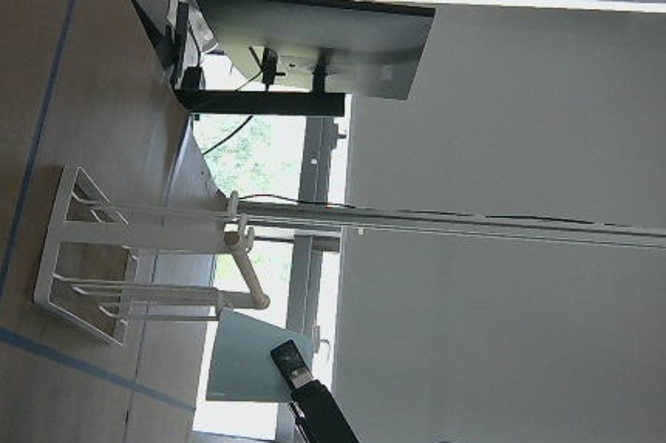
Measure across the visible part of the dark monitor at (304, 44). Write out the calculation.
Real span ≈ 31.1 cm
Endpoints: (215, 35), (421, 56)
Span in pixels = sqrt((421 - 215)^2 + (56 - 35)^2) = 207 px
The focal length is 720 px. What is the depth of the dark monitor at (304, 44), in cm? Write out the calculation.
Distance = focal length * real span / span in pixels = 720 * 31.1 / 207 = 108.2 cm
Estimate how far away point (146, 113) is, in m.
0.894
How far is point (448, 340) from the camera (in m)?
2.480
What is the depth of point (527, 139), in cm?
267.6
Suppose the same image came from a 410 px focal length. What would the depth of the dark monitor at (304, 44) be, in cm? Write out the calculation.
Distance = focal length * real span / span in pixels = 410 * 31.1 / 207 = 61.6 cm
